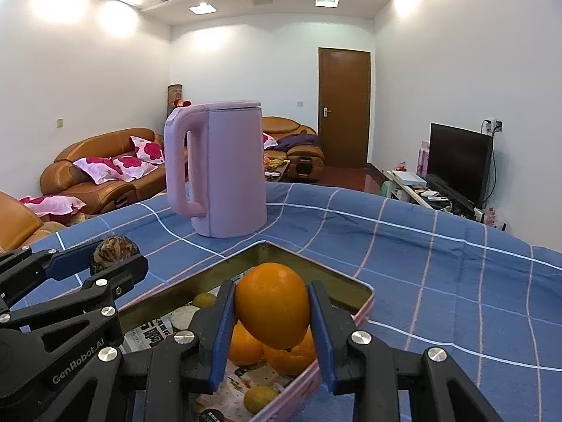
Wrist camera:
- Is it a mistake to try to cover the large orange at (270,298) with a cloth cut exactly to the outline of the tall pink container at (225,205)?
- no
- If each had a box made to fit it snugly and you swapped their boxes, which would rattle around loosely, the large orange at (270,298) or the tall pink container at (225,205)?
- the large orange
